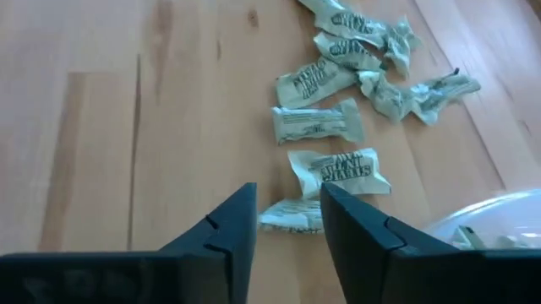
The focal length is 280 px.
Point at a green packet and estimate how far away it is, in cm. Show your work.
Position in the image: (335, 122)
Opposite edges: (275, 129), (360, 119)
Apparent size = √((360 - 275)² + (129 - 119)²) = 86 px
True size ≈ 5.4 cm
Distance = focal length × true size / apparent size = 280 × 5.4 / 86 = 17.6 cm
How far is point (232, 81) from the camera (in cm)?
18.8
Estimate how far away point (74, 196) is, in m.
0.151
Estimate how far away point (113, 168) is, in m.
0.158
